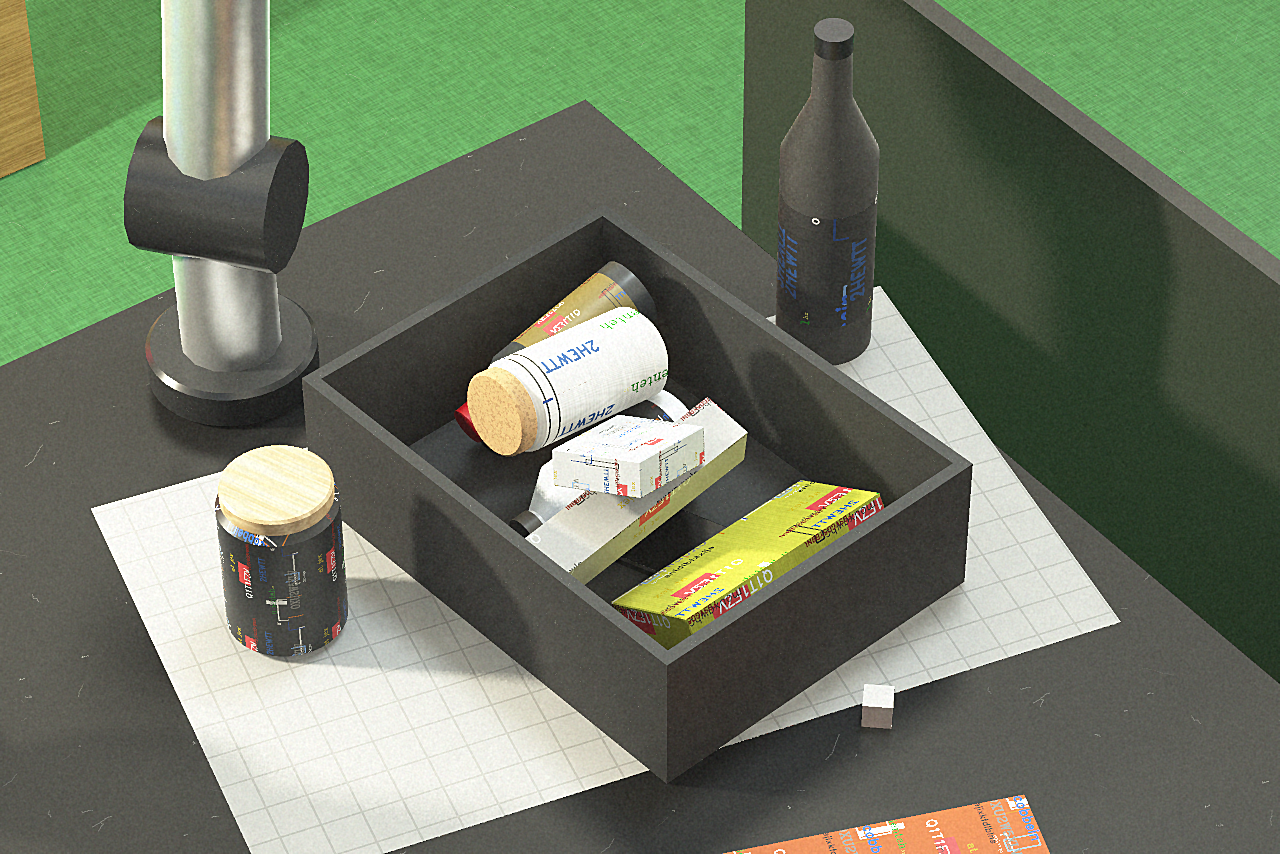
**Question:** At what distance from the camera does the block at (877, 706) appear? Reply in plain English.
**Answer:** Roughly 2.87 meters.

**Question:** Between the box at (744, 559) and the block at (877, 706), what's the distance? Reply in plain English.
**Answer:** It comes to 0.15 meters.

**Question:** Estimate the real-world distance between the jar at (568, 382) and the spot at (342, 400). Reply in plain English.
**Answer:** Around 0.17 meters, point to point.

**Question:** For this image, determine the depth of the box at (744, 559). Reply in plain English.
**Answer:** Looks like 2.91 meters.

**Question:** Calculate the distance from the spot at (670, 524) to the spot at (849, 537). Reply in plain English.
**Answer:** I'd say 0.21 meters.

**Question:** Where along the depth axis is the spot at (1060, 477), counting from the camera? Reply in plain English.
**Answer:** I'd estimate 3.39 meters.

